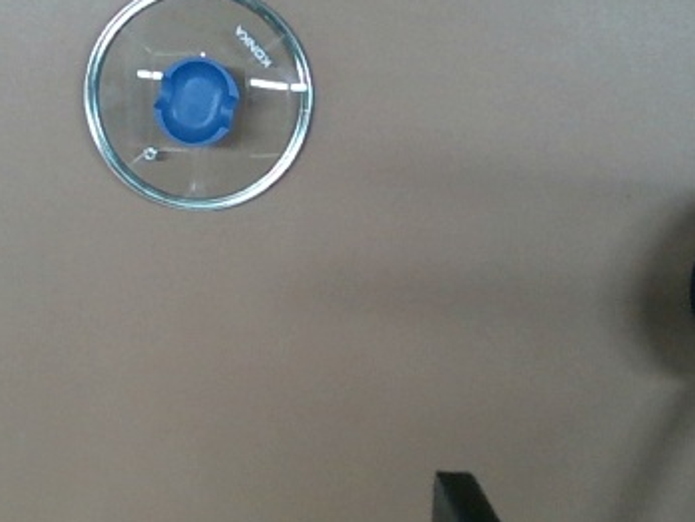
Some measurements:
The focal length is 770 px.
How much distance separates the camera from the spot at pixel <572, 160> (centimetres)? About 63.7 centimetres
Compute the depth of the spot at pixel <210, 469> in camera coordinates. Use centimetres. About 66.1 centimetres
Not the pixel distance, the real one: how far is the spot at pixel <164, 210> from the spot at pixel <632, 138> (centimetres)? About 37.7 centimetres
